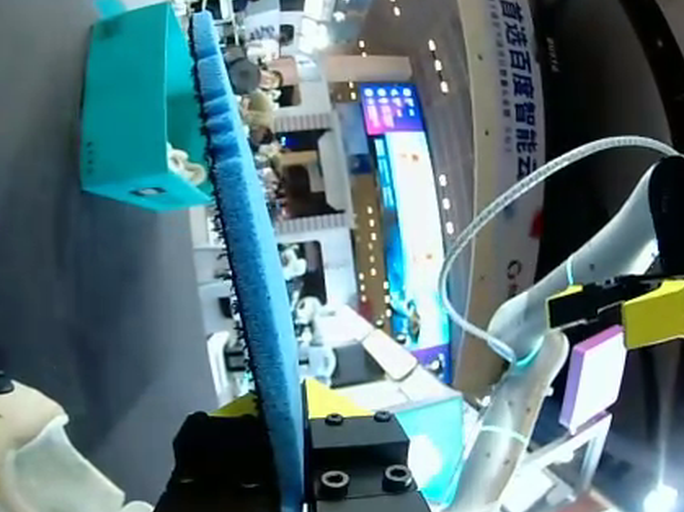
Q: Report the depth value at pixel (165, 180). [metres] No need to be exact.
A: 0.43
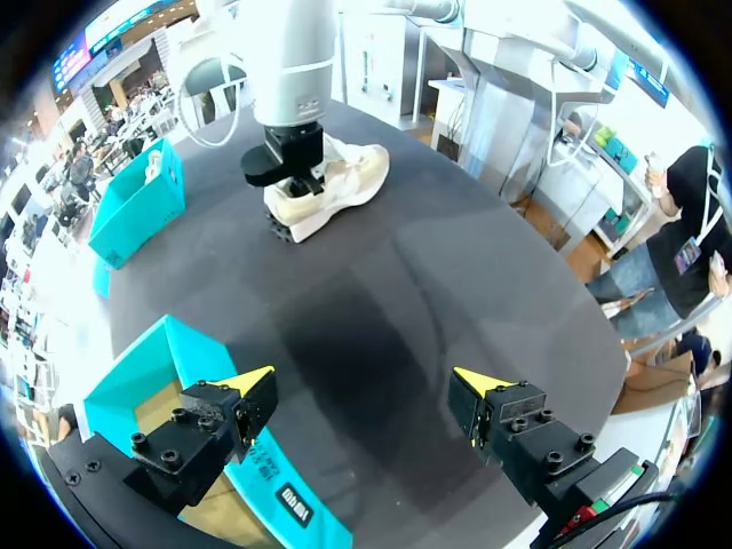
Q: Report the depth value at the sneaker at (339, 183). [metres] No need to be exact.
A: 0.40
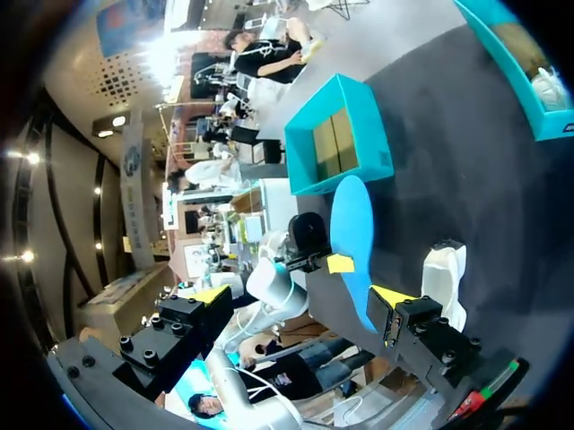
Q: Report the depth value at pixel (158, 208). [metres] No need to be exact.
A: 5.15
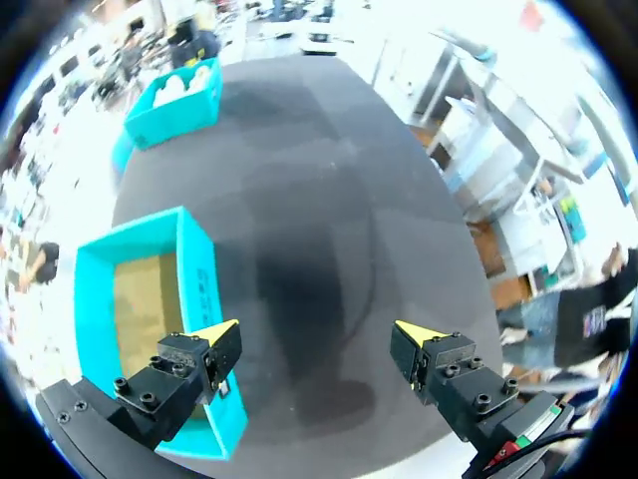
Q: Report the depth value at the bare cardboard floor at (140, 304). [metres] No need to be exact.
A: 0.32
